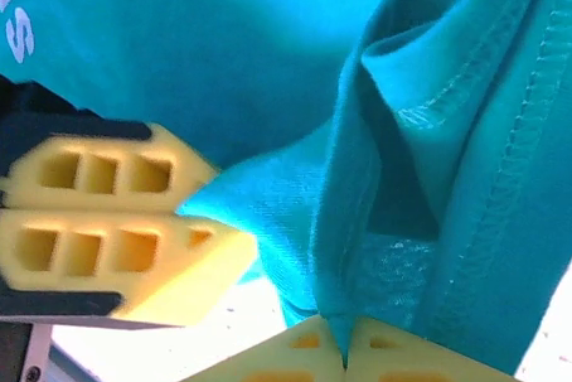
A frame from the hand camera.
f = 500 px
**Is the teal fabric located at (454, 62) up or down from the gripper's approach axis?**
Go up.

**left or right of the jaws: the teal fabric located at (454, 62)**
Should be right.

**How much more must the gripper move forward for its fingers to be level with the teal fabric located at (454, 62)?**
2.4 cm along the approach axis.

